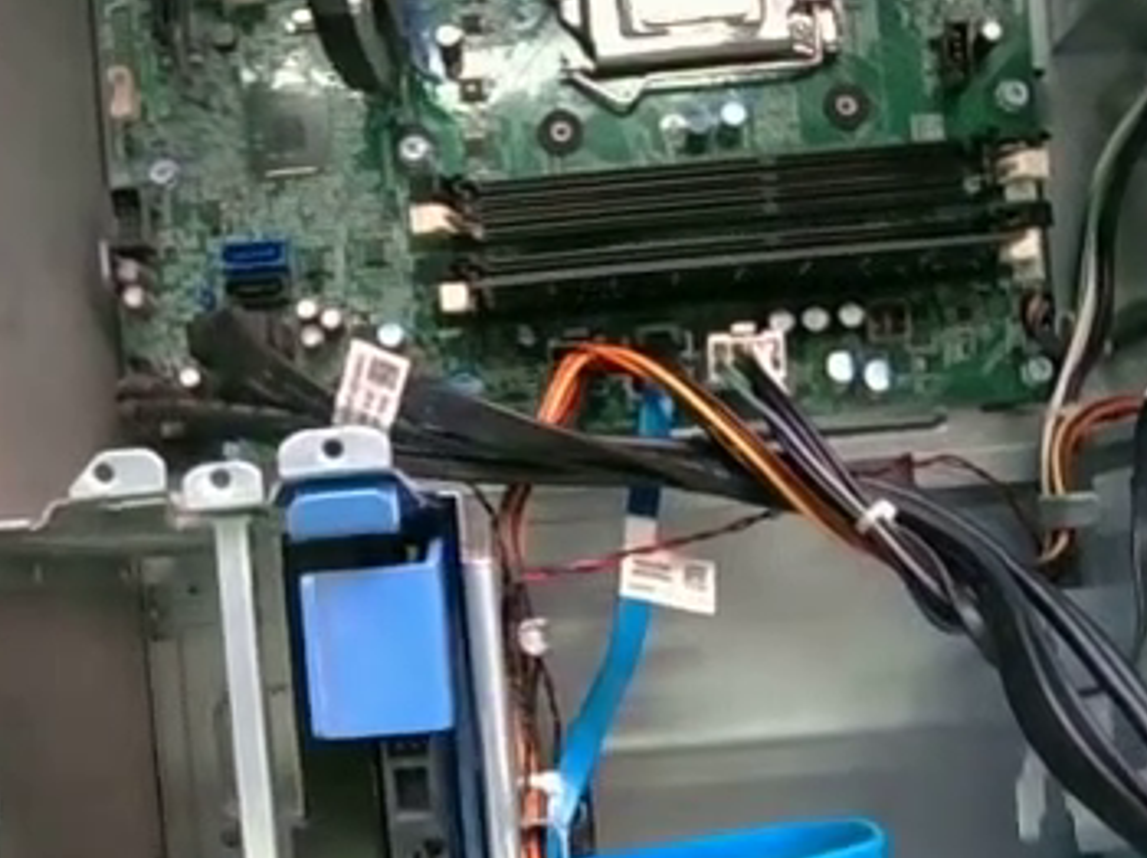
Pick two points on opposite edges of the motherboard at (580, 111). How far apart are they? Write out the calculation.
True span ≈ 24.2 cm
Edges: (103, 111), (1037, 111)
Apparent span = 1037 - 103 = 934 px
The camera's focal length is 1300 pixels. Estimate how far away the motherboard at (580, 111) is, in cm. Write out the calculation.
Depth = focal length · true span / apparent span = 1300 · 24.2 / 934 = 33.7 cm
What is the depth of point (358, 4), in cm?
27.4
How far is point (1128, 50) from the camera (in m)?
0.34
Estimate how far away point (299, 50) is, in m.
0.34
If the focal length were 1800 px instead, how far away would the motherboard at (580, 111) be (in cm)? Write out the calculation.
Depth = focal length · true span / apparent span = 1800 · 24.2 / 934 = 46.6 cm
